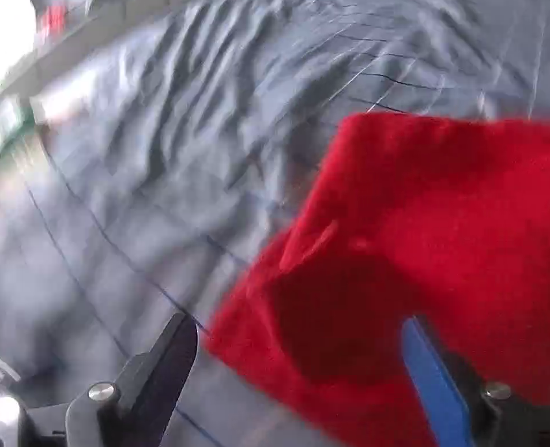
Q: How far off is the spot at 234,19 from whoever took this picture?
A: The spot at 234,19 appears at a camera distance of 23.0 inches.
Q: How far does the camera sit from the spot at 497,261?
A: The estimated depth of the spot at 497,261 from the camera is 6.9 inches.
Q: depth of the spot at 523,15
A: Relative to the camera, the spot at 523,15 sits at a depth of 17.9 inches.
